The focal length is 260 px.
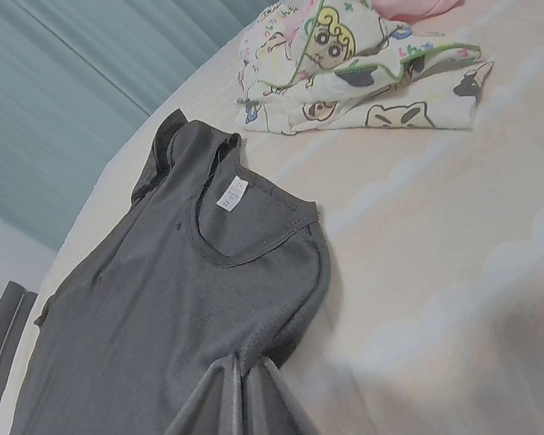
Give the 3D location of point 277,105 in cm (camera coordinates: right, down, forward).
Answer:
(0.7, -10.1, 22.6)

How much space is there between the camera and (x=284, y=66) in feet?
0.78

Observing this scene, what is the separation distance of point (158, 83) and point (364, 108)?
5.207 ft

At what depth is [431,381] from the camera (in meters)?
0.08

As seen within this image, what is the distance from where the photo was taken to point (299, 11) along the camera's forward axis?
0.832ft

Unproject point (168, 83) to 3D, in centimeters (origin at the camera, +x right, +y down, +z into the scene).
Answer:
(-60.4, -82.1, 139.5)

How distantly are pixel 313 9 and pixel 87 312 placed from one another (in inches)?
16.05

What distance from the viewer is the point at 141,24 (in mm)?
1136

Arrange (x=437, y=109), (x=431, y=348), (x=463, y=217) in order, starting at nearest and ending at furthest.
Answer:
(x=431, y=348)
(x=463, y=217)
(x=437, y=109)

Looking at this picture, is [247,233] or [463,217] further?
[247,233]

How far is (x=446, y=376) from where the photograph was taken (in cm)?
7.8

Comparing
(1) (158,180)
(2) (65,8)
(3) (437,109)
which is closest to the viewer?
(3) (437,109)

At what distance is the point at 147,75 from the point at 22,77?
32.97 inches

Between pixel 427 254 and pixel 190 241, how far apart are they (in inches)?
6.89

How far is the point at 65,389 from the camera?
0.660 ft

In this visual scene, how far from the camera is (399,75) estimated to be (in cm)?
15.4

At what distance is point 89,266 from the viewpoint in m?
0.36

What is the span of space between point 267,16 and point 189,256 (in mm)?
324

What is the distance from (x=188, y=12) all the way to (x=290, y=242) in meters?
1.61

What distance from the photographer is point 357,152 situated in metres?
0.17

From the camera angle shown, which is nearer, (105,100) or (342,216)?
(342,216)

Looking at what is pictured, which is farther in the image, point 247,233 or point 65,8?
point 65,8

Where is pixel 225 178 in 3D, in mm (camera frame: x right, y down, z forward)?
(-45, -38, 249)
